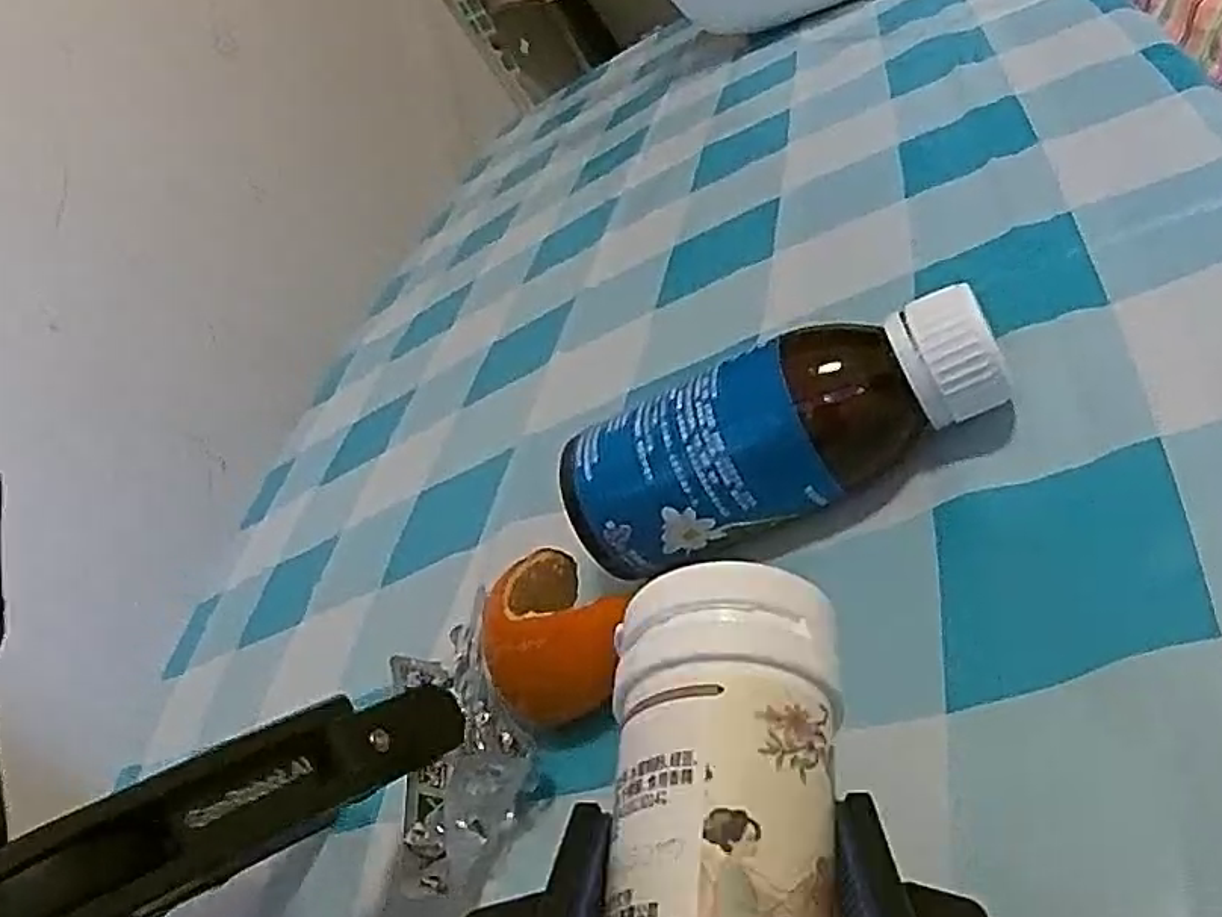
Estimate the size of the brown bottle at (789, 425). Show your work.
Actual size ≈ 11.0 cm
Edges: (571, 517), (994, 340)
Apparent size = sqrt((994 - 571)^2 + (517 - 340)^2) = 459 px
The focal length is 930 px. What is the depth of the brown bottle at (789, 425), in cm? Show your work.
Distance from the camera = focal length * actual size / apparent size = 930 * 11.0 / 459 = 22.3 cm
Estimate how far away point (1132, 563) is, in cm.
17.3
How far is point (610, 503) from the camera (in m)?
0.23
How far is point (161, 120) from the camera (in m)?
0.74
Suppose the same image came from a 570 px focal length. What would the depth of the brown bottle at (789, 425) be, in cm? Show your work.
Distance from the camera = focal length * actual size / apparent size = 570 * 11.0 / 459 = 13.7 cm
